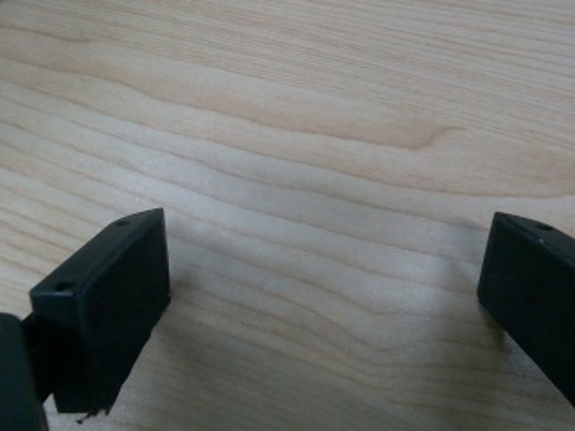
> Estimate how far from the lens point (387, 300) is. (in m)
0.100 meters
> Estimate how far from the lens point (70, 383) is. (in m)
0.061 meters
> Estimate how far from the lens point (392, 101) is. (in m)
0.132 meters
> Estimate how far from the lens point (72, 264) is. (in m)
0.065 meters
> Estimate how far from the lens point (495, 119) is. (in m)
0.128 meters
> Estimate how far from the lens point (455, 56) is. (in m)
0.142 meters
